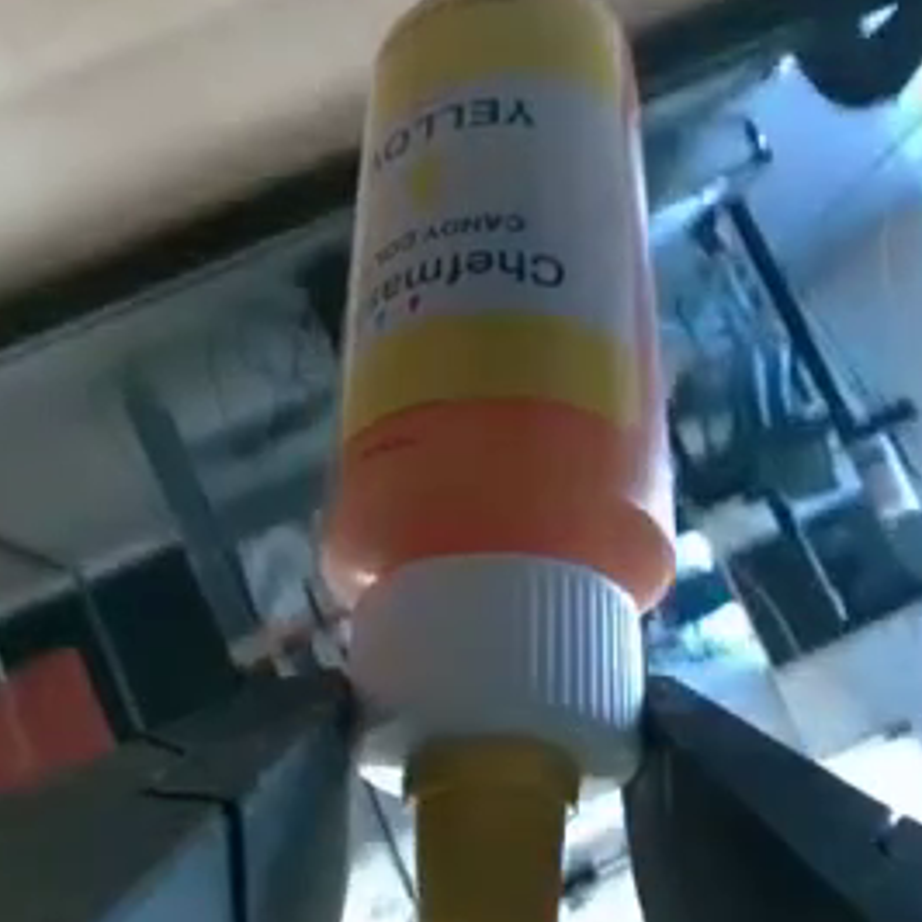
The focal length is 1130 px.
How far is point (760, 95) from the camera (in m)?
0.445
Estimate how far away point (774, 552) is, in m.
3.345
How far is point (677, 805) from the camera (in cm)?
8.7
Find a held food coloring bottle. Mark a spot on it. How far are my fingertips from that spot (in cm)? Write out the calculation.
Where the fingertips would meet: pixel (502, 718), depth ≈ 10.9 cm
Held food coloring bottle: pixel (497, 351), depth ≈ 10.7 cm
Forward = object depth - fingertip depth = 10.7 - 10.9 = -0.2 cm
Right of the fingertips ≈ -0.1 cm
Down from the fingertips ≈ -3.5 cm
Total distance = √(forward² + right² + down²) = √((-0.2)² + (-0.1)² + (-3.5)²) = 3.5 cm
